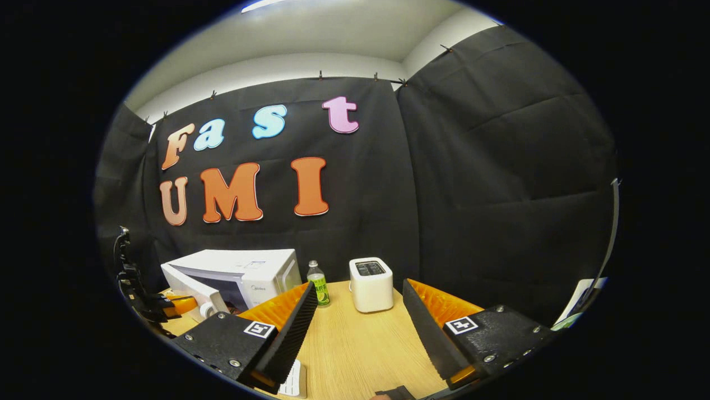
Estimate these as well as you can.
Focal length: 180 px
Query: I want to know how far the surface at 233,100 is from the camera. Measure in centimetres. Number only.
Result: 76.3
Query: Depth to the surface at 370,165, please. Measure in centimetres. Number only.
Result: 96.2
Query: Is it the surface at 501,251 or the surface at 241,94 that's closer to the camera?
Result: surface at 501,251
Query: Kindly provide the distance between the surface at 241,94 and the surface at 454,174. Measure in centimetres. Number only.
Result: 134.6
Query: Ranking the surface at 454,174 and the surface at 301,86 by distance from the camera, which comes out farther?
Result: surface at 301,86
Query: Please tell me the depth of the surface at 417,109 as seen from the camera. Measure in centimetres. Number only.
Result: 97.2
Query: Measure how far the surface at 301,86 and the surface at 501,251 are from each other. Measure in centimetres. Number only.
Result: 142.7
